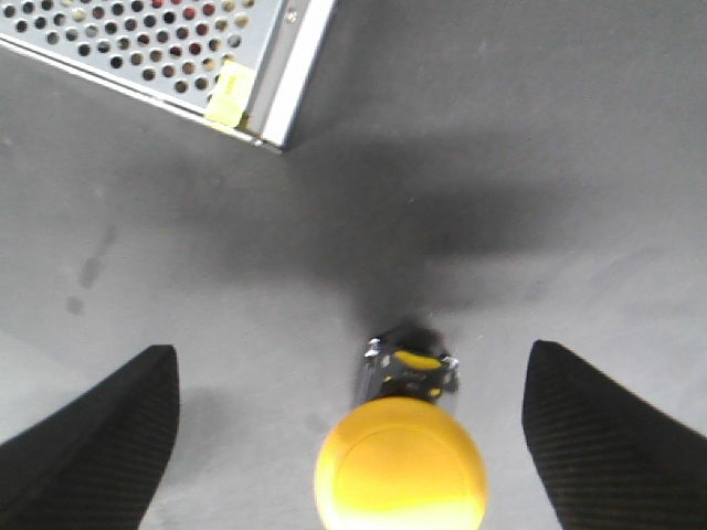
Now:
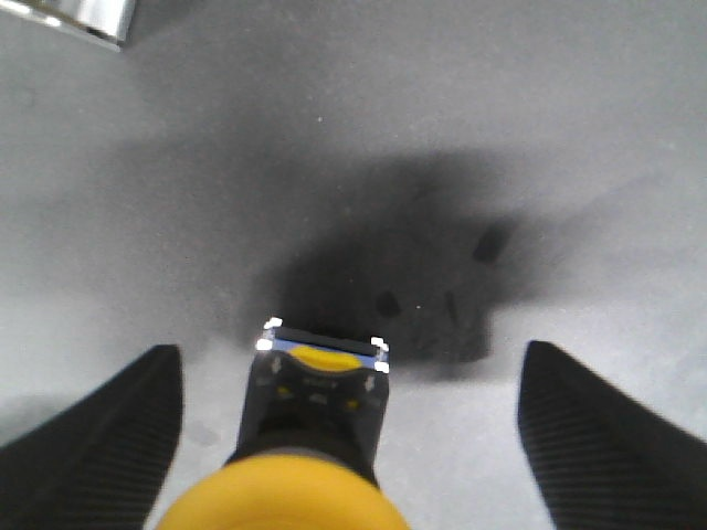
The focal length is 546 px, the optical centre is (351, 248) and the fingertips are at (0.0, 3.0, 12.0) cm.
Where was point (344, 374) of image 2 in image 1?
[430, 370]
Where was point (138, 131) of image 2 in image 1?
[289, 210]
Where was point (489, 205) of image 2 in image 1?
[534, 264]
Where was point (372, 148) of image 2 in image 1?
[448, 220]
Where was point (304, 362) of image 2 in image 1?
[404, 361]
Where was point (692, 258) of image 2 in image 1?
[691, 310]
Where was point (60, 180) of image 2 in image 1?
[237, 242]
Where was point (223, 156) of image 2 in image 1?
[345, 225]
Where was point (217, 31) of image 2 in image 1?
[344, 141]
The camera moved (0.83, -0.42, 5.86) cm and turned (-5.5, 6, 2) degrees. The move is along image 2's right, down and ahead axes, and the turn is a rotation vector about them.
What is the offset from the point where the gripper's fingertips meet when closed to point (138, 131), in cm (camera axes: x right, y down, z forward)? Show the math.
Match in image 1: (289, 210)
Lens distortion: small
Without the rotation = (289, 210) rotated by (5.5, -6, -2) degrees = (227, 159)
Disparity in x = 227 − 138 = 89 px
Pixels from centre = 227 − 351 = -124 px
Depth = (focal length × move right − pixels from centre × move ahead) ÷ disparity = (546 × 0.83 − (-124) × 5.86) ÷ 89 = (453.18 − (-726.64)) ÷ 89 = 1179.82 ÷ 89 = 13.3 cm
Right of the camera = (x − centre x) × depth ÷ focal length = (138 − 351) × 13.3 ÷ 546 = -5.2 cm
Down from the camera = (y − centre y) × depth ÷ focal length = (131 − 248) × 13.3 ÷ 546 = -2.9 cm
From the fingertips = (right, down, depth) − fingertips = (-5.2, -2.9, 13.3) − (0.0, 3.0, 12.0) = (-5.2, -5.9, 1.3) cm
Between the fingers? no
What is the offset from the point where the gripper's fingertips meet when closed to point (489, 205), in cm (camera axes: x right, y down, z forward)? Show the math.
Match in image 1: (534, 264)
Lens distortion: small
Without the rotation = (534, 264) rotated by (5.5, -6, -2) degrees = (472, 207)
Disparity in x = 472 − 489 = -17 px
Pixels from centre = 472 − 351 = 121 px
Depth = (focal length × move right − pixels from centre × move ahead) ÷ disparity = (546 × 0.83 − 121 × 5.86) ÷ (-17) = (453.18 − 709.06) ÷ (-17) = -255.88 ÷ (-17) = 15.1 cm
Right of the camera = (x − centre x) × depth ÷ focal length = (489 − 351) × 15.1 ÷ 546 = 3.8 cm
Down from the camera = (y − centre y) × depth ÷ focal length = (205 − 248) × 15.1 ÷ 546 = -1.2 cm
From the fingertips = (right, down, depth) − fingertips = (3.8, -1.2, 15.1) − (0.0, 3.0, 12.0) = (3.8, -4.2, 3.1) cm
Between the fingers? no
